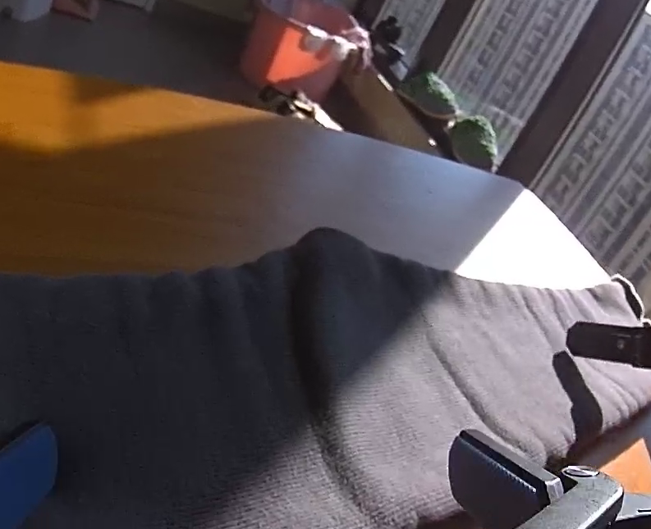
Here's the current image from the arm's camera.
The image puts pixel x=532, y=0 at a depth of 171 centimeters.
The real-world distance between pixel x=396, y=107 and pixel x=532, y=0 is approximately 58 centimeters.
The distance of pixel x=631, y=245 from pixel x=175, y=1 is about 202 centimeters.
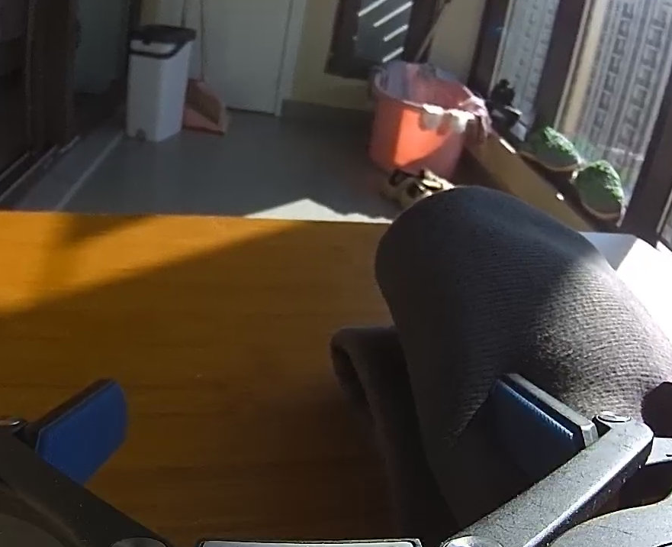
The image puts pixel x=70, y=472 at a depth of 10 centimeters.
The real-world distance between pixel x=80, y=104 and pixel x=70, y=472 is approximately 214 centimeters.
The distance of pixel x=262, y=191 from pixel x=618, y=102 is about 115 centimeters.
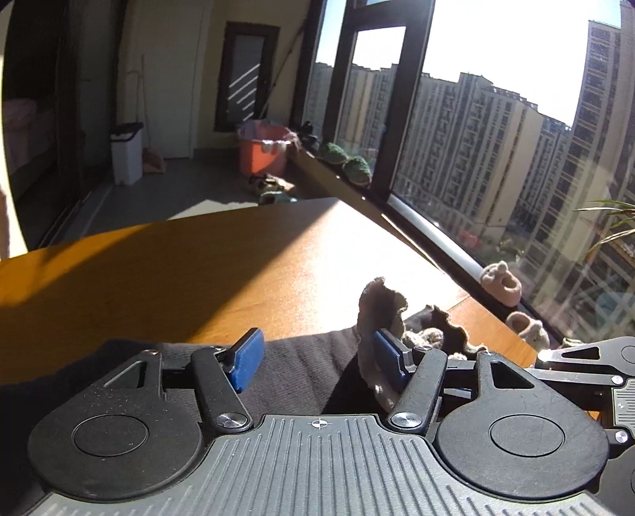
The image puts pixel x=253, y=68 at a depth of 203 centimeters.
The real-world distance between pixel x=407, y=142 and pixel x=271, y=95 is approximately 151 centimeters.
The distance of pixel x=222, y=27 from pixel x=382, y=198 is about 191 centimeters.
